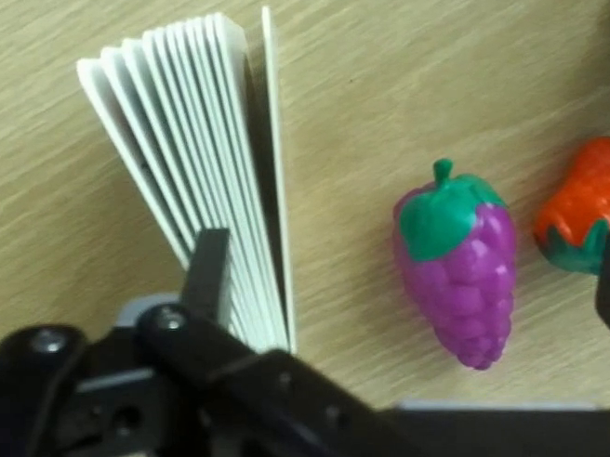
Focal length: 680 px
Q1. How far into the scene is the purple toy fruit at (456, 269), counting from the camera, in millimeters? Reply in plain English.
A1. The purple toy fruit at (456, 269) has a depth from the camera of 228 mm.

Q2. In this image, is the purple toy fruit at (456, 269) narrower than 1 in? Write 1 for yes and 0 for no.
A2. 0

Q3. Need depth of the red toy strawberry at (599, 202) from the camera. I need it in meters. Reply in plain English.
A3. Relative to the camera, the red toy strawberry at (599, 202) sits at a depth of 0.235 m.

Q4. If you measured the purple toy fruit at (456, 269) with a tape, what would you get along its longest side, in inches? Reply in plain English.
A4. The physical length of the purple toy fruit at (456, 269) comes to roughly 2.7 in.

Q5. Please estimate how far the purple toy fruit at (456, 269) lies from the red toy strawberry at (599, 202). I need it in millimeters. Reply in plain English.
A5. The actual distance between the purple toy fruit at (456, 269) and the red toy strawberry at (599, 202) is close to 56 mm.

